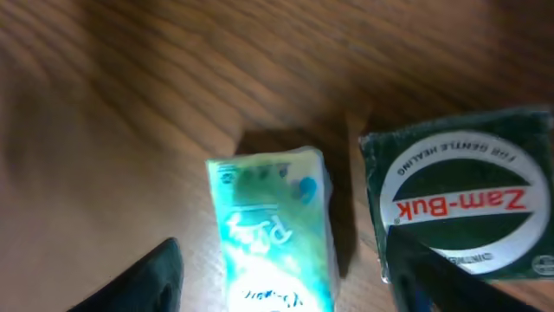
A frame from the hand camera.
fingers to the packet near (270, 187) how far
approx 3.2 centimetres
